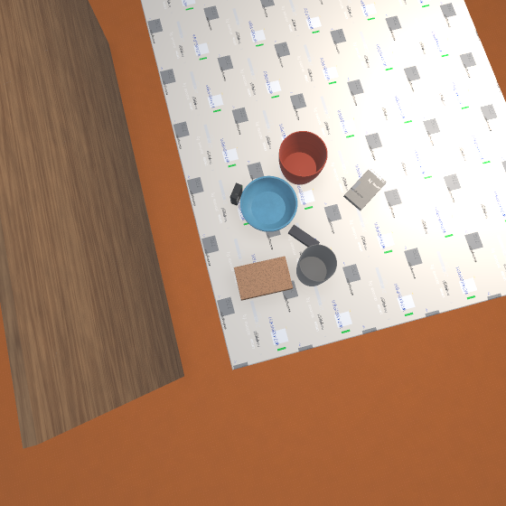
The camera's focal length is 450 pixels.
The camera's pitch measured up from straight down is 11°.
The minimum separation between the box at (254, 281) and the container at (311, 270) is 2 centimetres.
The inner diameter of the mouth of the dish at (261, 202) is 13 centimetres.
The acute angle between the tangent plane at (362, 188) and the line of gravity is 90°.
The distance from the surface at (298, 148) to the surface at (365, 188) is 20 centimetres.
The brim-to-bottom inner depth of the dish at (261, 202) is 4 centimetres.
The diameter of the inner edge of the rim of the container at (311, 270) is 8 centimetres.
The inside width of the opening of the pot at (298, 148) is 11 centimetres.
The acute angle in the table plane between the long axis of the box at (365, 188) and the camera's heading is 43°.
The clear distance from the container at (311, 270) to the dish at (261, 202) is 8 centimetres.
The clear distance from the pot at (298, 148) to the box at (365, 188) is 8 centimetres.
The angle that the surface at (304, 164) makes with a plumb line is 90°.
